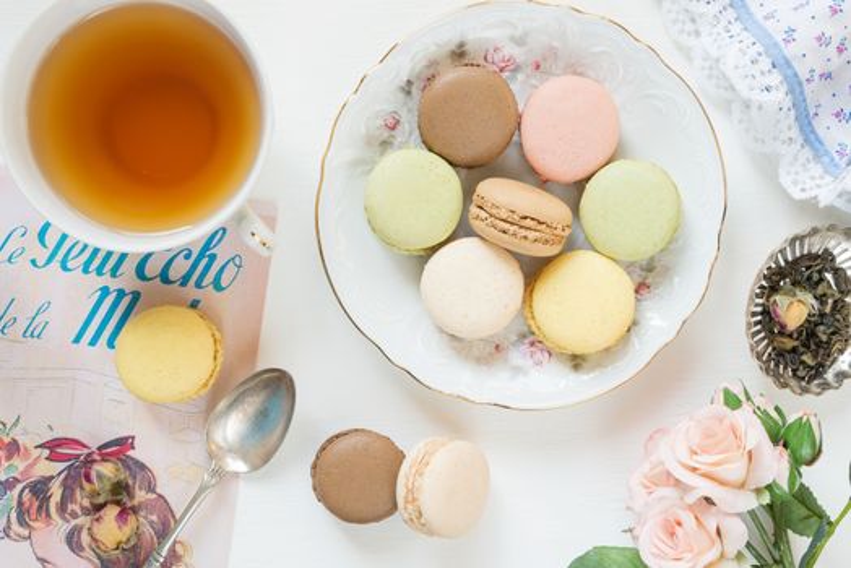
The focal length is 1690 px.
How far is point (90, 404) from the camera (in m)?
0.764
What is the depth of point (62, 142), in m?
0.697
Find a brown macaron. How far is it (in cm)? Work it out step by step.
Location: (520, 218)
Edges: (473, 200), (569, 234)
Apparent size = sqrt((569 - 473)**2 + (234 - 200)**2) = 102 px
Physical size ~ 4.4 cm
Depth = focal length * physical size / apparent size = 1690 * 4.4 / 102 = 72.9 cm
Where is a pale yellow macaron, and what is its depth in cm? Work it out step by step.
Location: (580, 304)
Edges: (527, 318), (634, 289)
Apparent size = sqrt((634 - 527)**2 + (318 - 289)**2) = 111 px
Physical size ~ 4.9 cm
Depth = focal length * physical size / apparent size = 1690 * 4.9 / 111 = 74.6 cm
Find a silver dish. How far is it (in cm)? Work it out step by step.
Location: (759, 301)
Edges: (788, 388), (809, 229)
Apparent size = sqrt((809 - 788)**2 + (388 - 229)**2) = 160 px
Physical size ~ 7.1 cm
Depth = focal length * physical size / apparent size = 1690 * 7.1 / 160 = 75.0 cm
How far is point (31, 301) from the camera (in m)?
0.762
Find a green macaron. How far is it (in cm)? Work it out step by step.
Location: (413, 200)
Edges: (411, 148), (414, 253)
Apparent size = sqrt((414 - 411)**2 + (253 - 148)**2) = 105 px
Physical size ~ 4.6 cm
Depth = focal length * physical size / apparent size = 1690 * 4.6 / 105 = 74.0 cm
